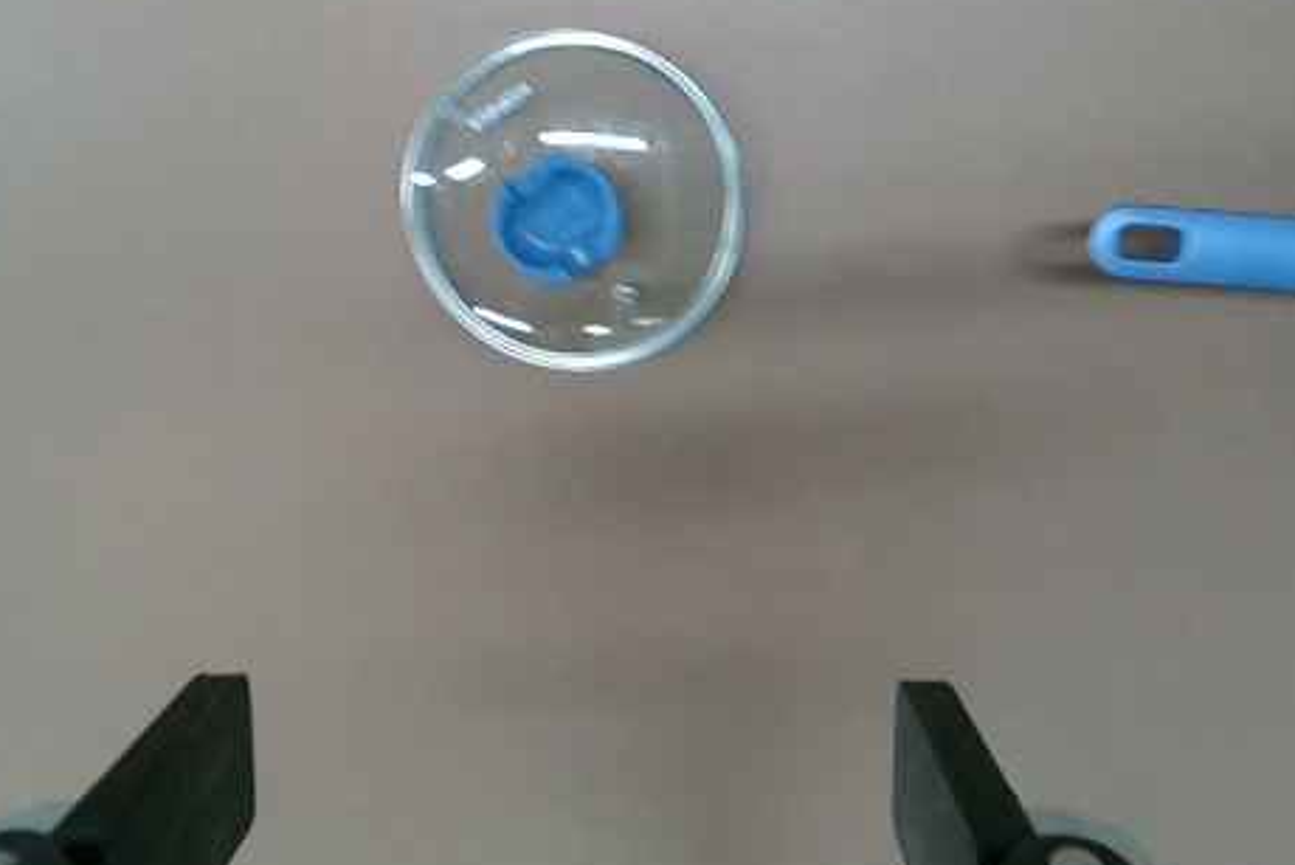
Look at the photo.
how wide the lid is in m? Roughly 0.171 m
Estimate the distance that separates the handle at (1287, 252) and the lid at (572, 201). Use m. Roughly 0.301 m
